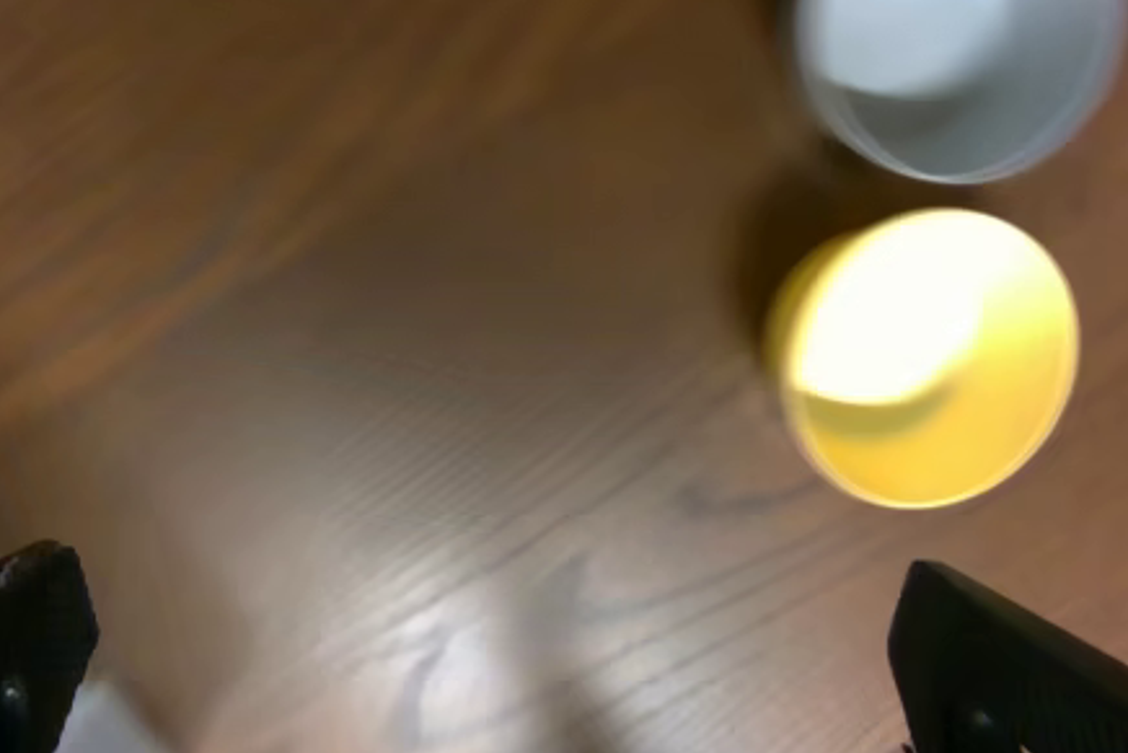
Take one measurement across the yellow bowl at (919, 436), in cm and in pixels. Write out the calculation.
True span ≈ 12.0 cm
Edge pixels: (884, 224), (974, 494)
Span in pixels = √((974 − 884)² + (494 − 224)²) = 285 px
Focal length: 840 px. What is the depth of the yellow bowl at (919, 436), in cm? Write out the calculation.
Distance from the camera = focal length × true span / span in pixels = 840 × 12.0 / 285 = 35.4 cm
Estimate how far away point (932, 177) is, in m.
0.328
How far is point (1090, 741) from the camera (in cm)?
6.5
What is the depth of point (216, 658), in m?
0.366
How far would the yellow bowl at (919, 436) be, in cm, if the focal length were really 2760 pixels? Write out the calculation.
Distance from the camera = focal length × true span / span in pixels = 2760 × 12.0 / 285 = 116.2 cm
